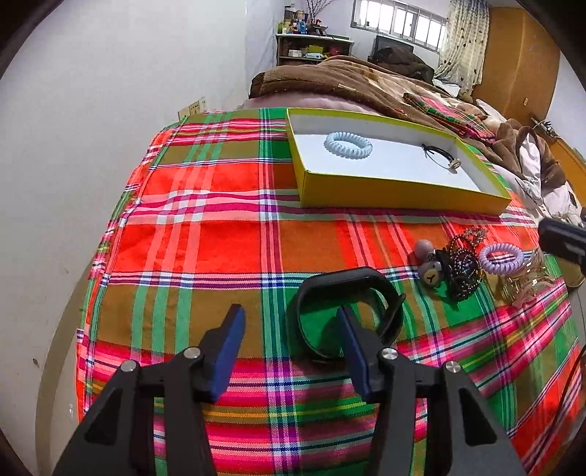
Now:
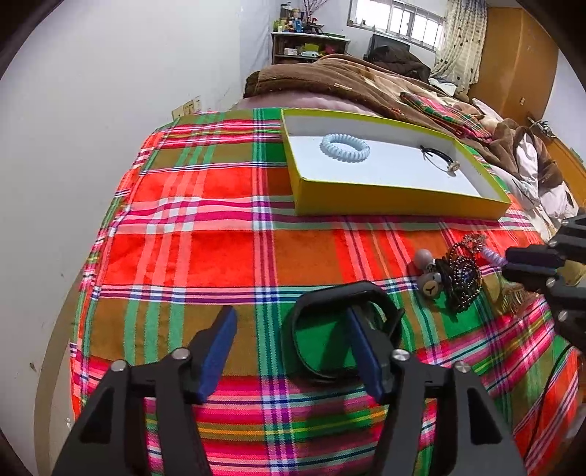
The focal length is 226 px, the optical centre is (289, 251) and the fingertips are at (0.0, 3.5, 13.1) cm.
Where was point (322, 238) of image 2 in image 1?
[325, 229]
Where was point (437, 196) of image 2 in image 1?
[438, 190]
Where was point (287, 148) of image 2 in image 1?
[292, 145]
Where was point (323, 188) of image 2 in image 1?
[327, 180]
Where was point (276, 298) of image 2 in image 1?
[282, 283]
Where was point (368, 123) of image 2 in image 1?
[371, 122]
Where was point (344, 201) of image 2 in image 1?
[347, 194]
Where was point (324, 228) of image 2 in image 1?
[327, 219]
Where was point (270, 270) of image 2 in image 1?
[276, 257]
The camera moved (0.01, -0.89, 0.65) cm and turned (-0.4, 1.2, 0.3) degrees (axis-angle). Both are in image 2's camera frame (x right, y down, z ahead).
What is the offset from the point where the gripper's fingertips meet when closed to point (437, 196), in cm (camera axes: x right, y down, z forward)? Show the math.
In image 1: (438, 190)
Lens distortion: too large to triangulate
Depth by eye: about 15.8 cm
Right of the camera: about 12.7 cm
Down from the camera: about -4.7 cm
From the fingertips = (right, down, depth) - fingertips = (12.7, -4.7, 15.8) - (0.0, 3.5, 13.1) = (12.7, -8.2, 2.7) cm
Is that point where the fingertips would close? no
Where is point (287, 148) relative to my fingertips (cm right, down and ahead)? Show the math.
In image 1: (292, 145)
Lens distortion: small
Without the rotation = (292, 145) rotated by (0.4, -1.2, -0.3) degrees = (287, 143)
Parallax in y = 143 - 148 = -5 px, too small to triangulate
Depth by eye: about 18.4 cm
Right of the camera: about -0.1 cm
Down from the camera: about -9.1 cm
From the fingertips = (right, down, depth) - fingertips = (-0.1, -9.1, 18.4) - (0.0, 3.5, 13.1) = (-0.1, -12.6, 5.3) cm
Is that point where the fingertips would close? no
